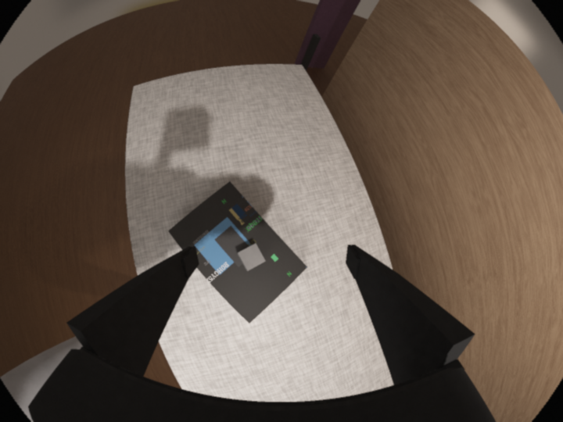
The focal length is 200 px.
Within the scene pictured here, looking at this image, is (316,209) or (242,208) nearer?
(242,208)

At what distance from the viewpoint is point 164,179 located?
377 mm

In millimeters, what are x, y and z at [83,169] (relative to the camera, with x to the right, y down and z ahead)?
(-1536, -324, 1019)

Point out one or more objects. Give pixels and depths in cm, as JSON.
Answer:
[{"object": "book", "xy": [230, 235], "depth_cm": 35.3}, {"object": "cube", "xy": [251, 257], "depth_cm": 31.9}]

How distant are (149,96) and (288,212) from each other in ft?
1.62

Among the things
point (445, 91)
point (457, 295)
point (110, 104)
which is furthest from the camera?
point (110, 104)

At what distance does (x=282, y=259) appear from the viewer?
14.33 inches

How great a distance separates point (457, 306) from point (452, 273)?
0.363 ft

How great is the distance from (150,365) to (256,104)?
151.4cm

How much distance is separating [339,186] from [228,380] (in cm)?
49.9

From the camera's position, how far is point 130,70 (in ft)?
4.35

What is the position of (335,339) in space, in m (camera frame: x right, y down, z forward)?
(0.116, 0.279, 0.370)

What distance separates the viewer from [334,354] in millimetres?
360

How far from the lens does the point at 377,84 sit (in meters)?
0.51

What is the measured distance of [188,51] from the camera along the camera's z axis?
5.022ft

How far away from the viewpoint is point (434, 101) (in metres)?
0.35

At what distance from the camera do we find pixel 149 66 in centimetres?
138.3

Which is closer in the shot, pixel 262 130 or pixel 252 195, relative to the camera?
pixel 252 195
